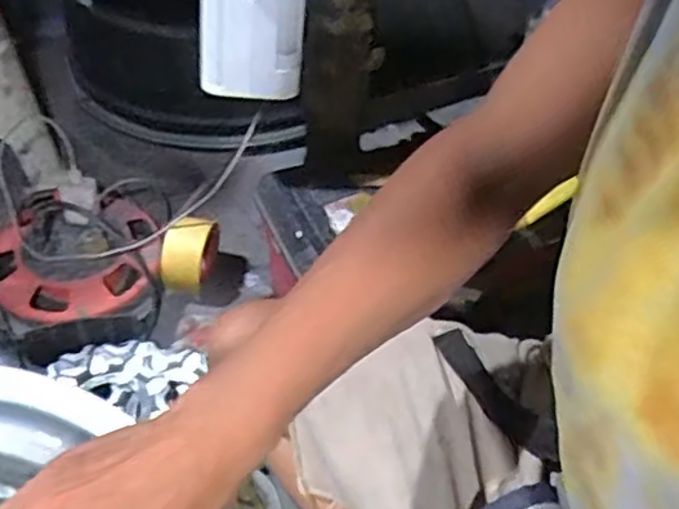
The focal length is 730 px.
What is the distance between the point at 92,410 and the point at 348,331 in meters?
0.215

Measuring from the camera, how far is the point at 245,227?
3.345 feet

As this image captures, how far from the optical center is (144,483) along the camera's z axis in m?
0.360

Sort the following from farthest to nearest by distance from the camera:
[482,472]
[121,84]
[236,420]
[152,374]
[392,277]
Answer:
[121,84] > [152,374] > [482,472] > [392,277] > [236,420]

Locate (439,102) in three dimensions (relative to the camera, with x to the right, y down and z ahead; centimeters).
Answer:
(13.1, -19.8, 94.5)

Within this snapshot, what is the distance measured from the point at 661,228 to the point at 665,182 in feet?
0.058

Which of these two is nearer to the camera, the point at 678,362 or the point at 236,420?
the point at 678,362

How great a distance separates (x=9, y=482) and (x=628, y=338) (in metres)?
0.435

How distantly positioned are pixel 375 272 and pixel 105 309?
0.527 m

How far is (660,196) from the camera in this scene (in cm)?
27.9

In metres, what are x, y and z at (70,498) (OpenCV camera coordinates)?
(-0.130, 0.117, 0.355)

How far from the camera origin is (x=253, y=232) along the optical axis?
1.019m

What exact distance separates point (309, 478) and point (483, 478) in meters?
0.154

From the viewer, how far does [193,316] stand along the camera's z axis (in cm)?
93.3

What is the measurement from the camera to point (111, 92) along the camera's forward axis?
45.94 inches

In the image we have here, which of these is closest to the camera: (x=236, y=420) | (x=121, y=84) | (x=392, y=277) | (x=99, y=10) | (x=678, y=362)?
(x=678, y=362)

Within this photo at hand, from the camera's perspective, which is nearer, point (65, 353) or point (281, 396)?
point (281, 396)

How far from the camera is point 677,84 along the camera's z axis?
0.275 meters

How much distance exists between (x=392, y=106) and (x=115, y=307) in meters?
0.414

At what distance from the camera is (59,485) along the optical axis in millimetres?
362

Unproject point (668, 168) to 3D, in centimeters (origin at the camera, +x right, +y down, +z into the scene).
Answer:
(12.6, -3.3, 27.7)

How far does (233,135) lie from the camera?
1.140 metres

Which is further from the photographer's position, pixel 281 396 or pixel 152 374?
pixel 152 374
